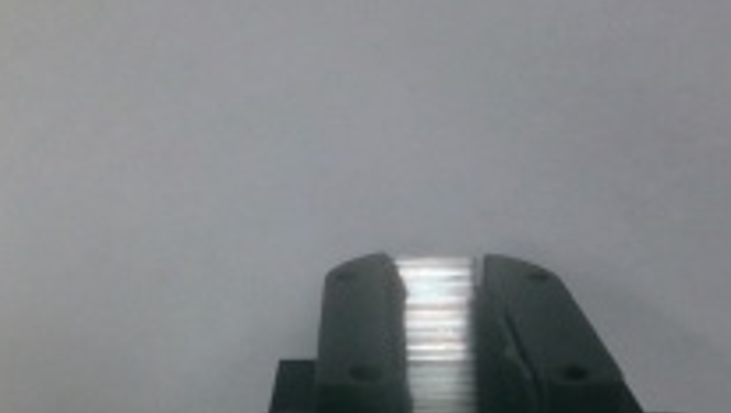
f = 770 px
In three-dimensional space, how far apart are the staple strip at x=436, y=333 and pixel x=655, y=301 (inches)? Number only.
1.6
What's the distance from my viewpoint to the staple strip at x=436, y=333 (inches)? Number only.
3.7
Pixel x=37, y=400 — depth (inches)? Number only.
4.4
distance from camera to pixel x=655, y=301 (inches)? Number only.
4.5
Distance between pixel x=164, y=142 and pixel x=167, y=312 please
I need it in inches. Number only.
1.1
